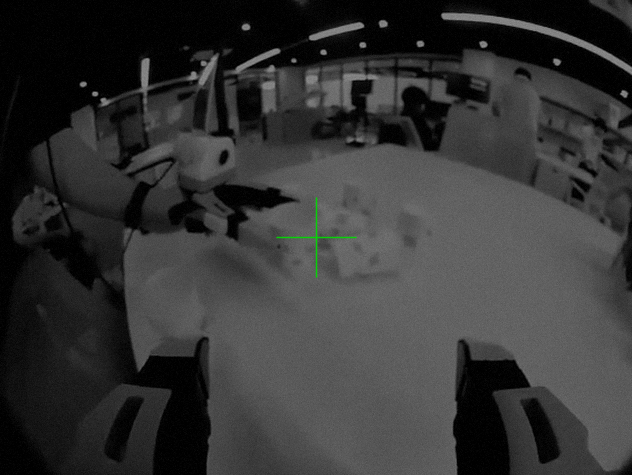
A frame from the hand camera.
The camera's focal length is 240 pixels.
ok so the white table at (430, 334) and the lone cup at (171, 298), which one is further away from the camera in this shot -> the white table
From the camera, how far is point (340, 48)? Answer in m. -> 4.517 m
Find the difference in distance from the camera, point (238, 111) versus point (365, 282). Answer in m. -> 4.821 m
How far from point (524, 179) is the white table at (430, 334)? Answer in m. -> 0.943 m
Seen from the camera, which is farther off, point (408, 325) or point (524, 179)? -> point (524, 179)
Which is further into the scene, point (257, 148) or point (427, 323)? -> point (257, 148)
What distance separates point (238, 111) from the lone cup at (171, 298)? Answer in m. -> 6.177 m
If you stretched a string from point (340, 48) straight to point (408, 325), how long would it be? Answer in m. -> 6.457 m
